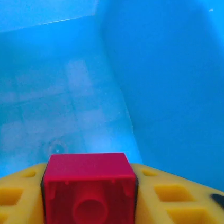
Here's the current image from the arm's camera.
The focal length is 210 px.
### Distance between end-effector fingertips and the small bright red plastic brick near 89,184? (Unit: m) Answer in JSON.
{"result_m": 0.023}

